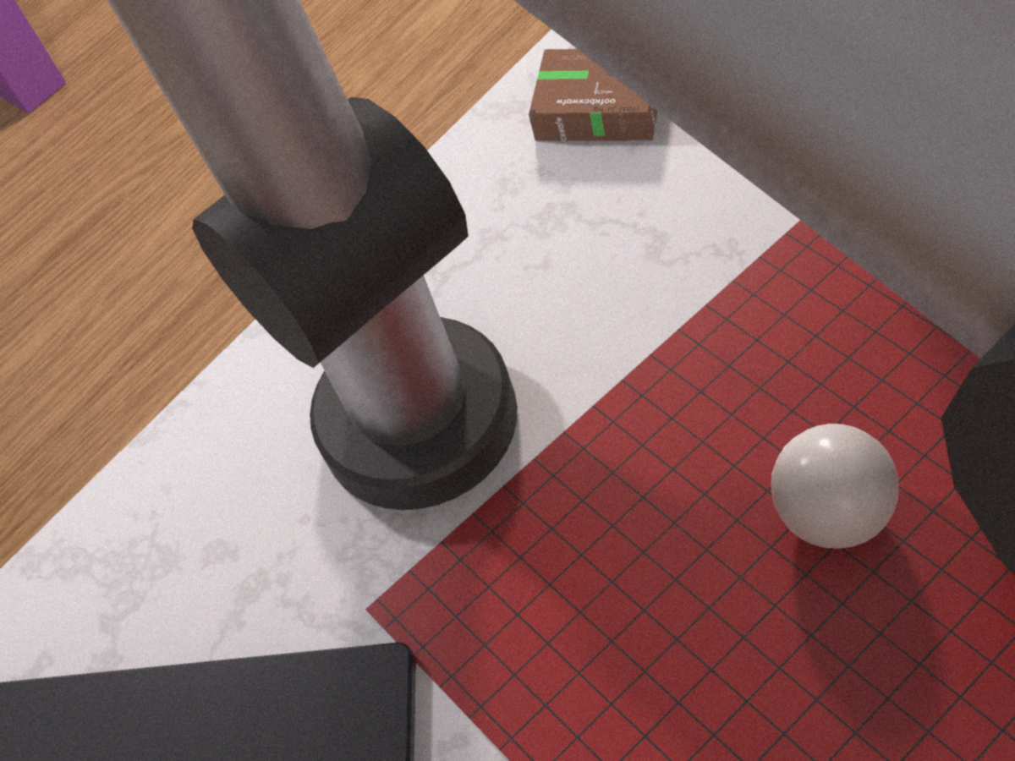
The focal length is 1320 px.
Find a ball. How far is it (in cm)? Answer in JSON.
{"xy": [835, 486], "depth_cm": 69.0}
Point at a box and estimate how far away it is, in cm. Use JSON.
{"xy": [585, 102], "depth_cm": 93.7}
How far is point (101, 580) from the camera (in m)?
0.823
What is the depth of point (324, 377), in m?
0.834
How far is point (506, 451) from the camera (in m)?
0.813
